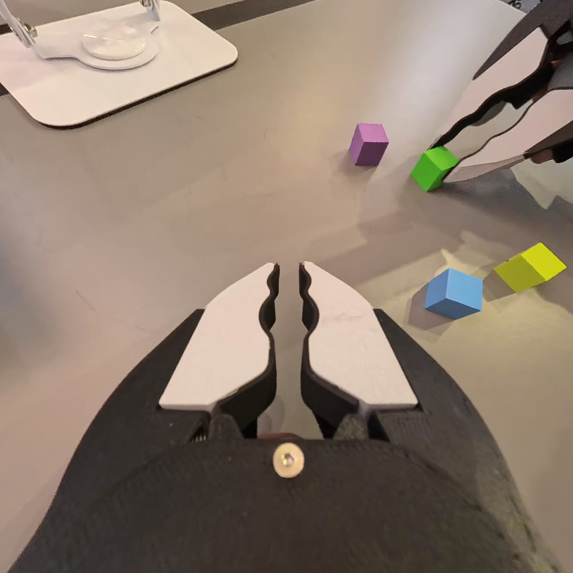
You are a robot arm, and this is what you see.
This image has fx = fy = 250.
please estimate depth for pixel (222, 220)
8.1 in
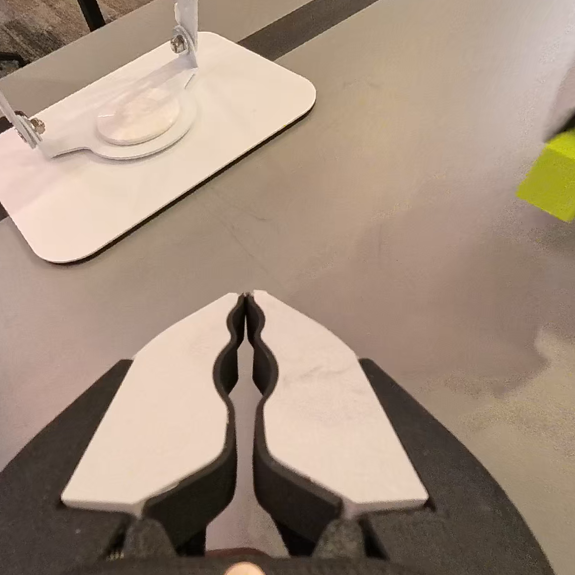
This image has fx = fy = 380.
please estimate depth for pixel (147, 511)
2.2 in
